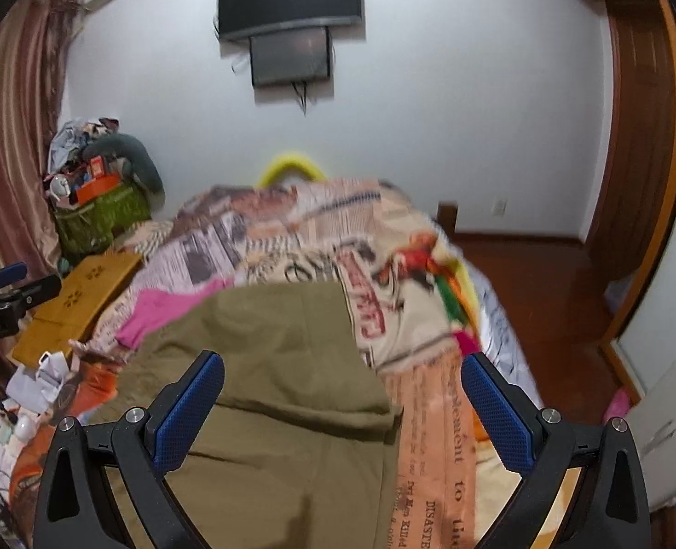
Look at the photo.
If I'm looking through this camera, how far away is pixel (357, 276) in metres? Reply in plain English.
0.510 meters, roughly.
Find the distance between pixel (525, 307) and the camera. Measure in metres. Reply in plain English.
Pixel (525, 307) sits about 1.173 meters away.
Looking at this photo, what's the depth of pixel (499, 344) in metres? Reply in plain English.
Roughly 0.381 meters.
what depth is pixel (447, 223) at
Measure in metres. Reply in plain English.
Somewhere near 0.930 meters.
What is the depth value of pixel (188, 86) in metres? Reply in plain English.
It's about 1.162 meters away.
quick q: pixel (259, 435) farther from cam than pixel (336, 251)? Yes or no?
No.
